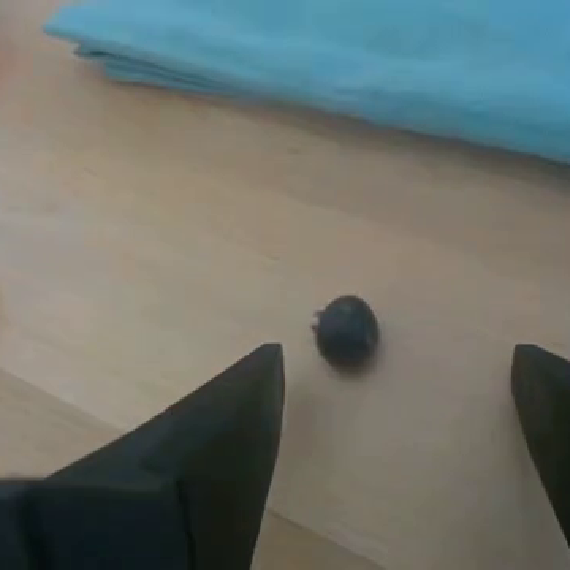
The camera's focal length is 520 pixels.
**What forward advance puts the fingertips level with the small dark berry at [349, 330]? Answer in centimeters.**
0.9 centimeters

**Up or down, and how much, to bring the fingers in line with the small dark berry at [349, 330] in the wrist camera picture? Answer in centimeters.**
0.6 centimeters up

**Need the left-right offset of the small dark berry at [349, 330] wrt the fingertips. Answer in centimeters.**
1.3 centimeters to the left

